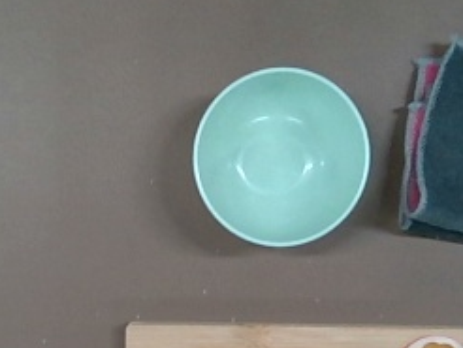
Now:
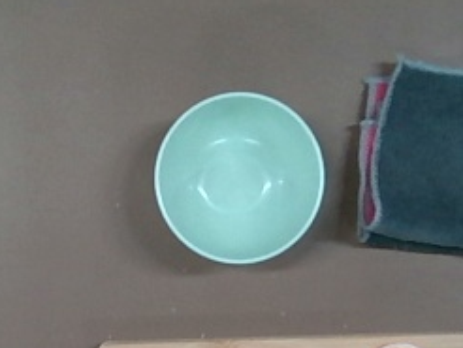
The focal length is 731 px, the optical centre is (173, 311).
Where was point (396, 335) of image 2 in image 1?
[433, 328]
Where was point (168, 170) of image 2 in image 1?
[207, 146]
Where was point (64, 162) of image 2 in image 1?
[99, 134]
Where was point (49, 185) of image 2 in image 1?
[82, 157]
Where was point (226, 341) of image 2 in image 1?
[258, 326]
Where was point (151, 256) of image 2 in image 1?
[184, 235]
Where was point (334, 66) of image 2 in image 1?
[383, 45]
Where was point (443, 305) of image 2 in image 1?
out of view
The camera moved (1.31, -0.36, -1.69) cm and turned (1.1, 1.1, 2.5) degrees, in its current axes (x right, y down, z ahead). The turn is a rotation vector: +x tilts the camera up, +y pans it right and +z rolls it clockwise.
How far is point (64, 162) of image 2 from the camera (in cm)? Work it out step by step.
Same point in image 1: (99, 134)
Lens distortion: small
Corrected for the turn = (99, 134) rotated by (-1.1, -1.1, -2.5) degrees = (78, 152)
Shift in x = 78 − 64 = 14 px
Pixels from centre = 78 − 173 = -95 px
Depth = (focal length × move right − pixels from centre × move ahead) ÷ shift = (731 × 1.31 − (-95) × (-1.69)) ÷ 14 = (957.61 − 160.55) ÷ 14 = 797.06 ÷ 14 = 56.9 cm
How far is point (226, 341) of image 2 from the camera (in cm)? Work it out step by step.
Same point in image 1: (258, 326)
Lens distortion: small
Corrected for the turn = (258, 326) rotated by (-1.1, -1.1, -2.5) degrees = (245, 337)
Shift in x = 245 − 226 = 19 px
Pixels from centre = 245 − 173 = 72 px
Depth = (focal length × move right − pixels from centre × move ahead) ÷ shift = (731 × 1.31 − 72 × (-1.69)) ÷ 19 = (957.61 − (-121.68)) ÷ 19 = 1079.29 ÷ 19 = 56.8 cm
